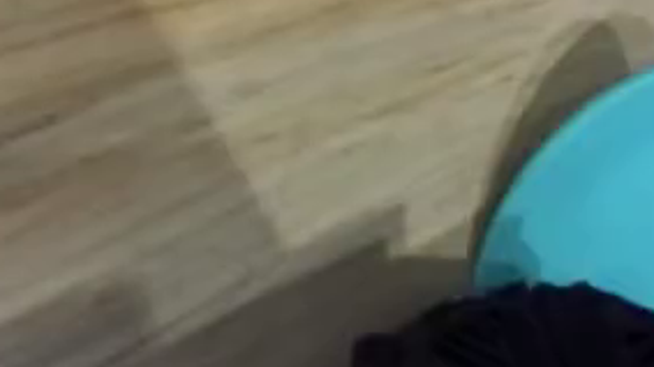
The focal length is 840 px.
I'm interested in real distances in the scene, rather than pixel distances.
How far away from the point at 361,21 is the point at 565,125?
0.07 m

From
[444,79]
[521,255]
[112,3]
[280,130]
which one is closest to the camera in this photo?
[112,3]

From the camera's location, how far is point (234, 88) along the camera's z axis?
0.13 m

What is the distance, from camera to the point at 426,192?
17.8 cm

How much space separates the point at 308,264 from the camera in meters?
0.16

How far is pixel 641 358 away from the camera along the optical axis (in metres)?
0.16

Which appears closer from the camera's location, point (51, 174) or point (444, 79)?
point (51, 174)

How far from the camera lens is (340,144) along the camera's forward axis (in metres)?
0.15

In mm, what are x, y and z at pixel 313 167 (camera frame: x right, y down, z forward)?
(-2, -3, 152)

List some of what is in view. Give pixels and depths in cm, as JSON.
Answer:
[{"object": "pale wooden table", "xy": [61, 93], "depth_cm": 11.4}]

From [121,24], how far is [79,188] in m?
0.02

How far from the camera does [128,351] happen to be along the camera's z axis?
13.3cm

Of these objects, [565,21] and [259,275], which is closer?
[259,275]

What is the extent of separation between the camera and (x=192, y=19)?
0.13m

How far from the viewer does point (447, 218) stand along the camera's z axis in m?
0.18

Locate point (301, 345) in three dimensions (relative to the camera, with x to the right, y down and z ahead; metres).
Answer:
(-0.005, 0.032, 0.163)

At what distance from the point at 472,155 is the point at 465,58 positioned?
23mm

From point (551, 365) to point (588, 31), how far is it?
0.09m
